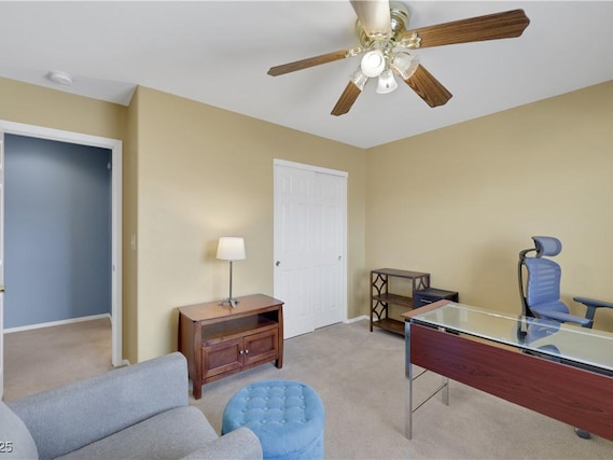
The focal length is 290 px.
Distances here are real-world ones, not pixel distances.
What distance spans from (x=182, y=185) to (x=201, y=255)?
68 centimetres

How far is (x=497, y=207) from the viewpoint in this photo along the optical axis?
10.1ft

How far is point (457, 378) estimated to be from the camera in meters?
1.70

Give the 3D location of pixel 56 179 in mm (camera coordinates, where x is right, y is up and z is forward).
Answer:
(-3406, 689, 3815)

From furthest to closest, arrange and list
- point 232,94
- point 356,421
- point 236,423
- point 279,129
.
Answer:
1. point 279,129
2. point 232,94
3. point 356,421
4. point 236,423

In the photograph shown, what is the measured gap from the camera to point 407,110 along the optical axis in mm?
2950

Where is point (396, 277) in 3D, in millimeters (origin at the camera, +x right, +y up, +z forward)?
(1152, -607, 3757)

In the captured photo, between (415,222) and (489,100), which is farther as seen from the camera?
(415,222)

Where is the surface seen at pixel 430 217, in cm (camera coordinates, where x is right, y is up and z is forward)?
(151, 16, 360)

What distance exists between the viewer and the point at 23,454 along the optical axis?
0.93 meters

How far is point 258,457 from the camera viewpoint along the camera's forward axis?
960mm

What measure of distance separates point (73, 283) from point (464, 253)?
5.14 metres

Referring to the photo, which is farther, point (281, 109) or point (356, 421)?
point (281, 109)

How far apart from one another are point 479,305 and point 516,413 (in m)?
1.21

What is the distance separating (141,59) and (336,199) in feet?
8.93

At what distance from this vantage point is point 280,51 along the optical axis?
6.33 feet

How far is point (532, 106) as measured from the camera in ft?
9.22

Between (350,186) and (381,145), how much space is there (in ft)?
2.34

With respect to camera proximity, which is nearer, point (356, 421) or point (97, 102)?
point (356, 421)

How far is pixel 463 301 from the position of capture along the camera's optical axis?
330 centimetres

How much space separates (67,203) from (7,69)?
7.48ft

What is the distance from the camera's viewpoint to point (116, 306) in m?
2.76

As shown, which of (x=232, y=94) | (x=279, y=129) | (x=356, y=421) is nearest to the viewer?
(x=356, y=421)
